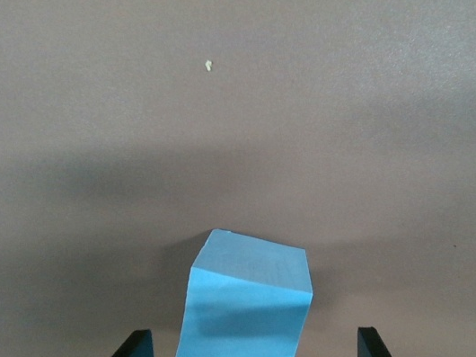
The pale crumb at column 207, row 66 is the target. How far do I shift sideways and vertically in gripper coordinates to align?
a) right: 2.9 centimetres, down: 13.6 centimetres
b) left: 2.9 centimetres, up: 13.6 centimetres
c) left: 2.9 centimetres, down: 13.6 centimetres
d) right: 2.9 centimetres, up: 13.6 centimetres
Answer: b
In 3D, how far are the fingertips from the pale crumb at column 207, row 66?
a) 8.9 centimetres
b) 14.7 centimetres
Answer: b
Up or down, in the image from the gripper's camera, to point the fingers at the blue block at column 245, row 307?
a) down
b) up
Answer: b
